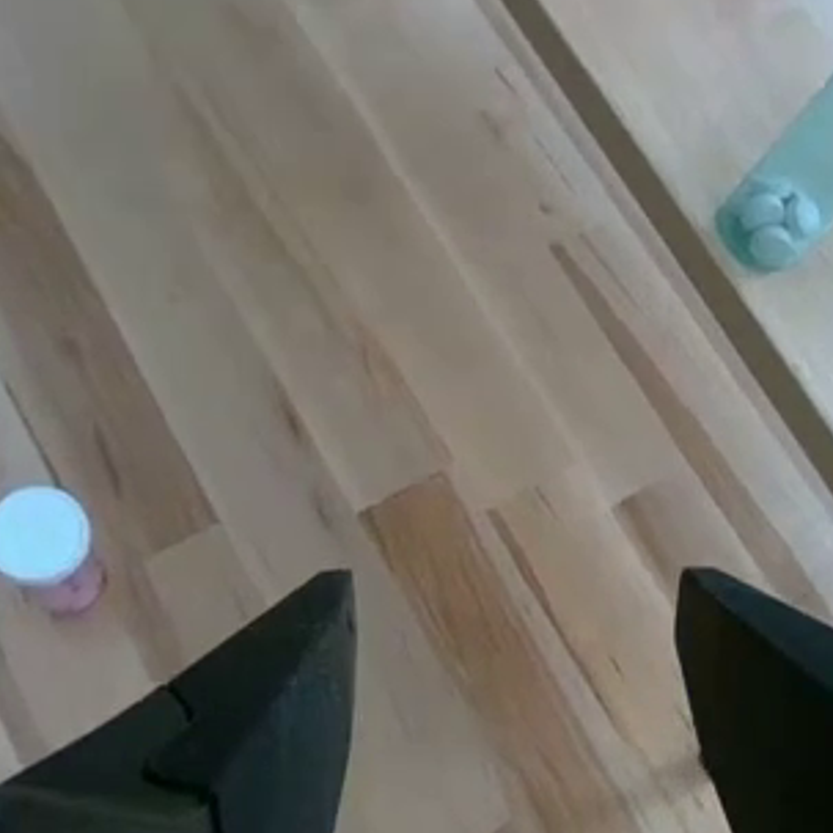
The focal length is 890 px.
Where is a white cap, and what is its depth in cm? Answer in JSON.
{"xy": [34, 529], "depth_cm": 23.9}
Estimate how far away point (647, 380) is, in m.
0.380
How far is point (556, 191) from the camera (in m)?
0.403
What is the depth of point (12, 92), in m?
0.351
